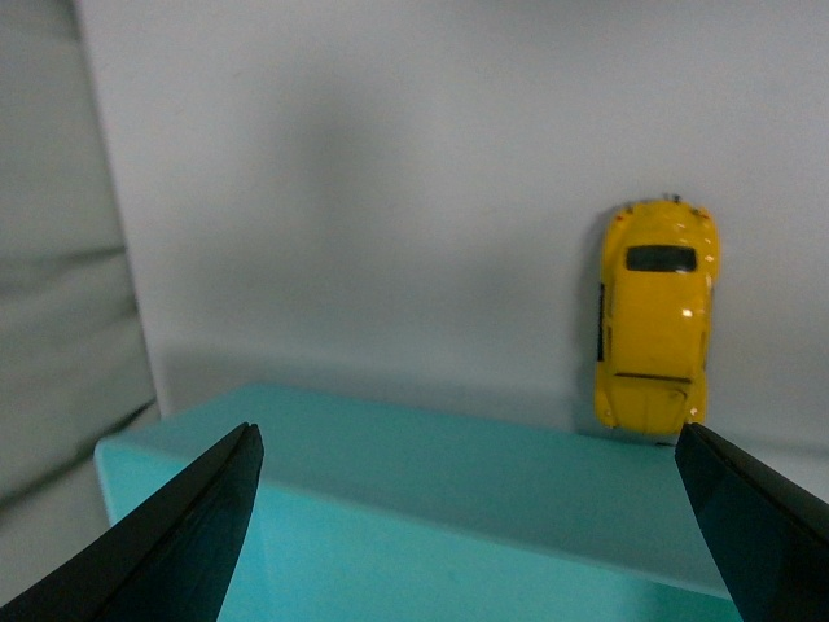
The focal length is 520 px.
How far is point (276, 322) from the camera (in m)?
0.323
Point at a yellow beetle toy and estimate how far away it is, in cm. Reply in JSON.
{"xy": [654, 318], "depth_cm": 19.8}
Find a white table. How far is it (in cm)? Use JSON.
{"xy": [389, 195], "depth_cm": 27.3}
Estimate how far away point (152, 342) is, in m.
0.372
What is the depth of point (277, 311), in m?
0.321
